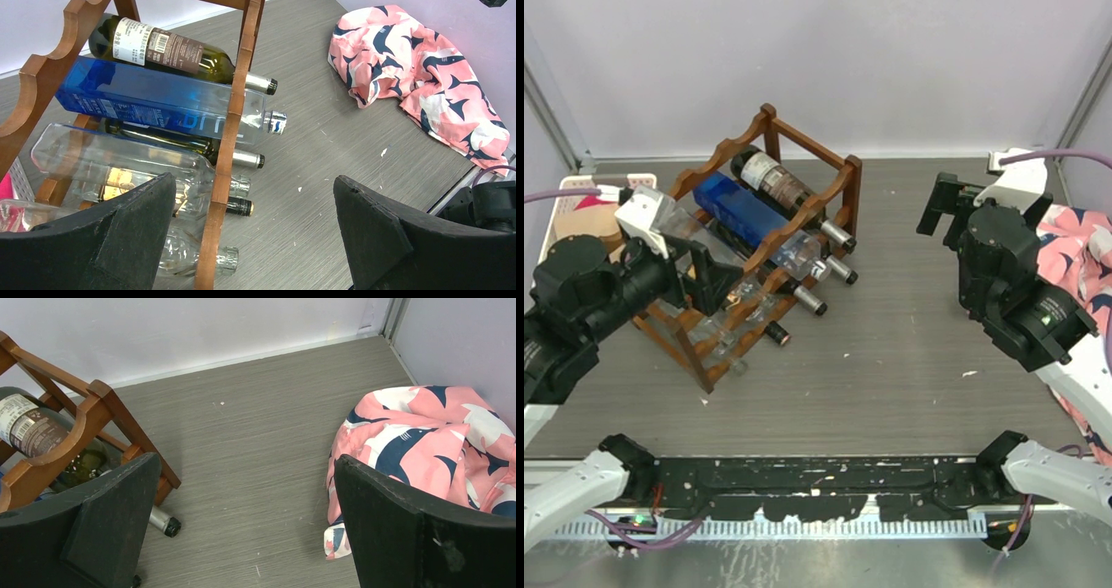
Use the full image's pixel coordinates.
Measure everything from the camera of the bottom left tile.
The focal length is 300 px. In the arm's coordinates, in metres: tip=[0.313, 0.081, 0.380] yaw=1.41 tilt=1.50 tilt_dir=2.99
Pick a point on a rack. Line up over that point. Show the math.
Rack: at (101, 402)
Going straight down, the gripper lands at: (278, 580)
Gap right in the image ≈ -0.172 m
Gap up in the image ≈ 0.138 m
Image right, in the arm's axes = (cos(yaw), sin(yaw)) = (cos(1.41), sin(1.41)) = (0.160, 0.987)
Image up, in the arm's axes = (-sin(yaw), cos(yaw)) = (-0.987, 0.160)
Move = gap right × image right + gap up × image up = -0.172 × (0.160, 0.987) + 0.138 × (-0.987, 0.160) = (-0.164, -0.148) m
Goal = tip + move = (0.313, 0.081) + (-0.164, -0.148) = (0.149, -0.067) m
Length of the move = √((-0.164)² + (-0.148)²) = 0.221 m
Lined up before the move (within 0.02 m)? 0.221 ≥ 0.02, so no
